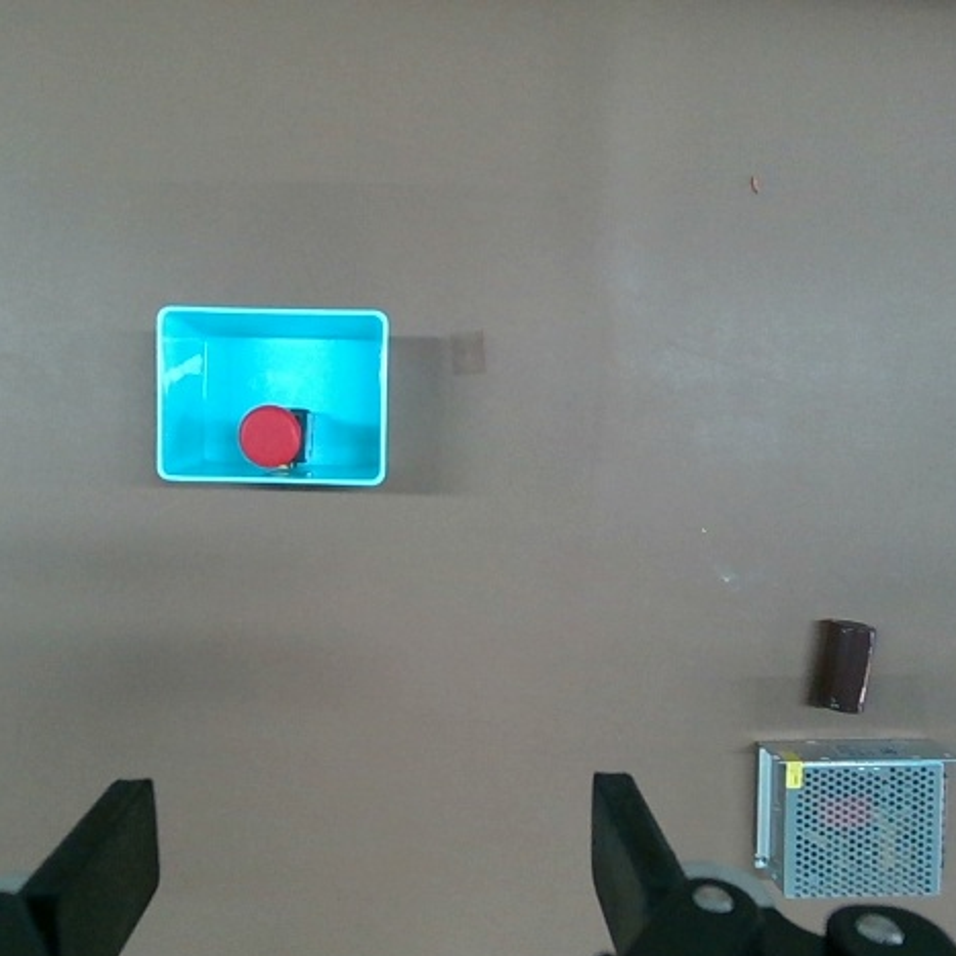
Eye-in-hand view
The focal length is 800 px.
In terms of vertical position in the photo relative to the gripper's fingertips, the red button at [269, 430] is further up.
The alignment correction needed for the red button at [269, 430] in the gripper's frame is 8.8 cm to the left and 7.6 cm up.
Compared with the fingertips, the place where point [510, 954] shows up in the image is lower.
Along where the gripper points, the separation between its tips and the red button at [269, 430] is 33.3 cm.
